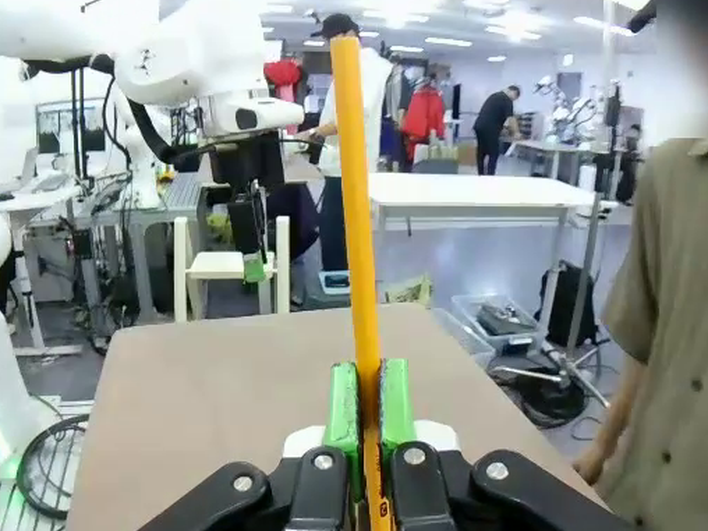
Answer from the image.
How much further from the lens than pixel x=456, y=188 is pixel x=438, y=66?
Around 3.43 m deeper.
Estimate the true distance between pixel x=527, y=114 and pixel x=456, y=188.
The distance is about 4.30 m.
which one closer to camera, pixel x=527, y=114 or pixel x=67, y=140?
It's pixel x=67, y=140.
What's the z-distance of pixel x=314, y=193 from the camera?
It's roughly 3.38 m from the lens.
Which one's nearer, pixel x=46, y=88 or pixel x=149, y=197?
Should be pixel x=149, y=197.
